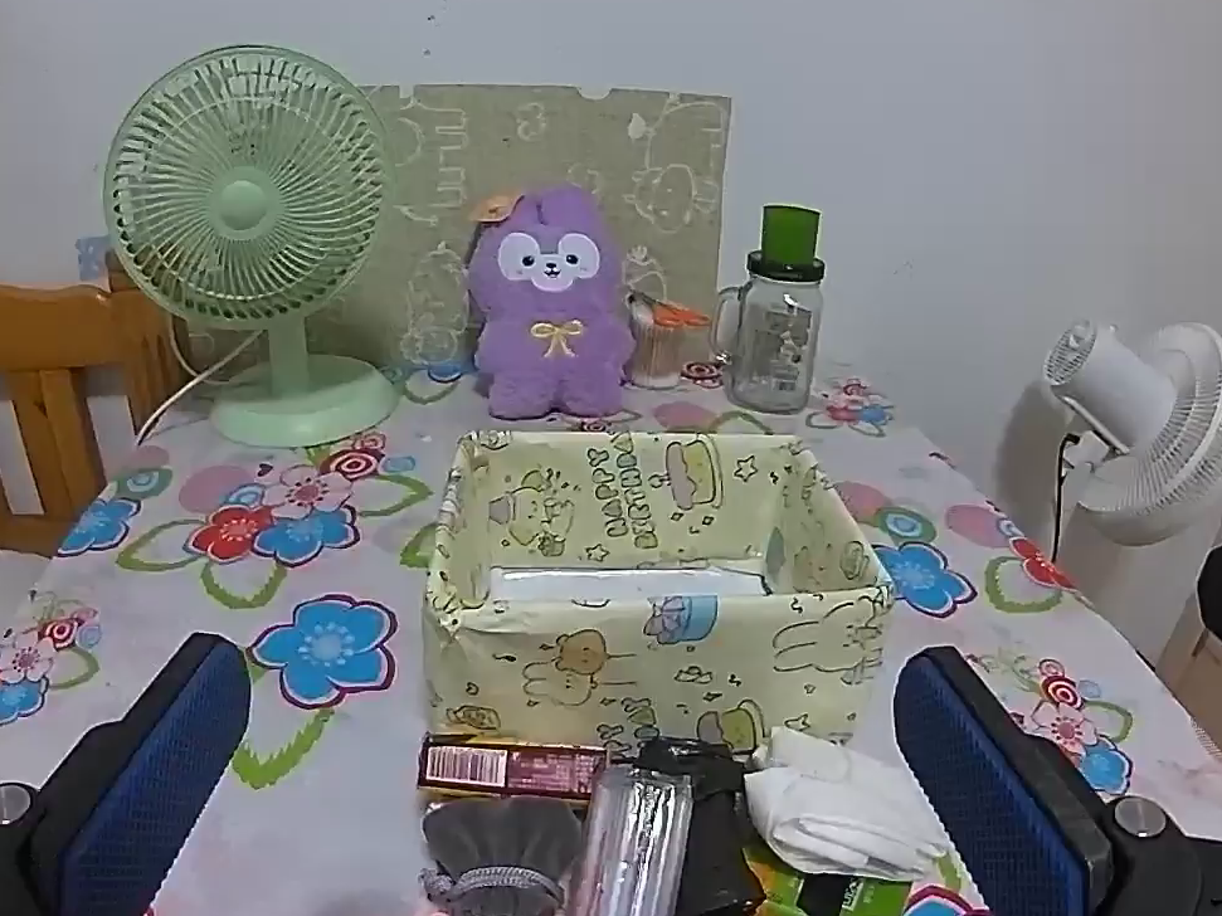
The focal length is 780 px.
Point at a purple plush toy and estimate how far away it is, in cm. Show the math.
Position in the image: (544, 269)
Edges: (479, 310), (623, 297)
Apparent span = √((623 - 479)² + (310 - 297)²) = 145 px
Physical span ≈ 12.9 cm
Distance from the camera = focal length × physical span / apparent span = 780 × 12.9 / 145 = 69.4 cm
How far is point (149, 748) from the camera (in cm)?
7.7
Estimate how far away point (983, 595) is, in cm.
44.8
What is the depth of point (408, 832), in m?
0.293
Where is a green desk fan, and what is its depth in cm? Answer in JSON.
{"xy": [243, 166], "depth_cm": 48.2}
